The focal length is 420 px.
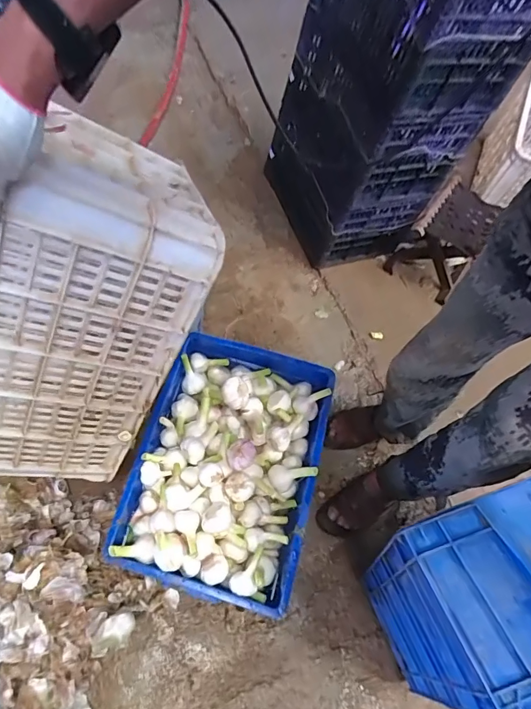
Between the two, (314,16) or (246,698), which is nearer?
(246,698)

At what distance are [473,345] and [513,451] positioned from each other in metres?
0.159

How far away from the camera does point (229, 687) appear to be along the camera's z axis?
2.634 feet

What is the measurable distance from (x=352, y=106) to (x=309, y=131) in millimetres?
245

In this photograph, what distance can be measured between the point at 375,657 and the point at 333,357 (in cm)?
72.4

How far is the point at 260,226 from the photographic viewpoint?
4.461 ft

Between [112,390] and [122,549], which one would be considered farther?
[122,549]

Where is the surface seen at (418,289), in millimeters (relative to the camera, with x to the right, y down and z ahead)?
(448, -177, 1337)

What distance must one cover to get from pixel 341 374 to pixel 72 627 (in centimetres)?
86.5

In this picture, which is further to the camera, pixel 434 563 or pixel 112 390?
pixel 112 390

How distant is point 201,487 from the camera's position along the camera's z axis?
78.4cm

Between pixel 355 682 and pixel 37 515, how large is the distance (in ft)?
2.604

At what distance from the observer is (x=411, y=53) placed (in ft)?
2.874

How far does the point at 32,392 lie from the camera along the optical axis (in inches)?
22.28

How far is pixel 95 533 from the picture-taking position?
2.841 ft

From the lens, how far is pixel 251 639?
860mm

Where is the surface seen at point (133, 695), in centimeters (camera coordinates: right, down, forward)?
(-27.2, 71.0, 76.8)

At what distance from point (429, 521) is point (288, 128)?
1101mm

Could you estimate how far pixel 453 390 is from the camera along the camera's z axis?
0.809 metres

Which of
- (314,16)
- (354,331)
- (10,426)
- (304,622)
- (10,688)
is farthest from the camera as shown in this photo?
(354,331)

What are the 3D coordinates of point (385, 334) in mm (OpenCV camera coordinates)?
(331, -44, 1241)

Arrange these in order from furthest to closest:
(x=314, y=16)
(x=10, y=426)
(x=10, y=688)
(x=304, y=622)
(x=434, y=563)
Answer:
(x=314, y=16)
(x=304, y=622)
(x=10, y=688)
(x=10, y=426)
(x=434, y=563)

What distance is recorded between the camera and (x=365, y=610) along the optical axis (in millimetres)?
917
